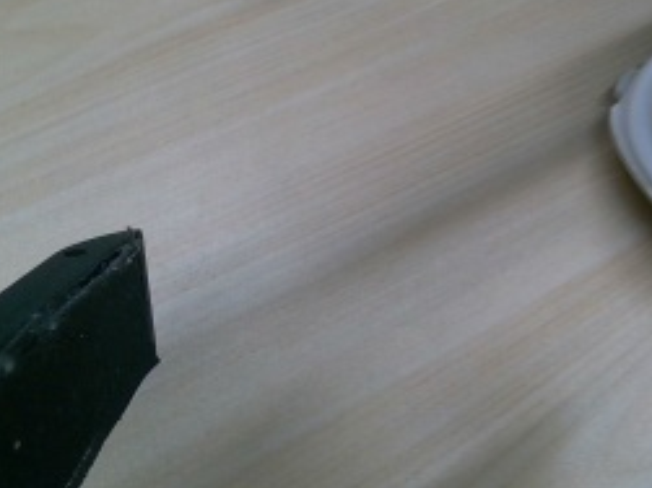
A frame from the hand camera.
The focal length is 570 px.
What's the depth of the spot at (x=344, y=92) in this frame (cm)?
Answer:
approx. 16.0 cm
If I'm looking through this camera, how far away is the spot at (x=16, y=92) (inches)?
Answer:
approx. 6.4 in
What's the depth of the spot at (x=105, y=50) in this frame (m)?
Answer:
approx. 0.168 m
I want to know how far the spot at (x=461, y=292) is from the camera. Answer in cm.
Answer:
approx. 13.5 cm
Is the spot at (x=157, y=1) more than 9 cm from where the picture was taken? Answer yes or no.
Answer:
yes
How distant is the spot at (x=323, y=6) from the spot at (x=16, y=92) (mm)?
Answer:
approx. 92 mm
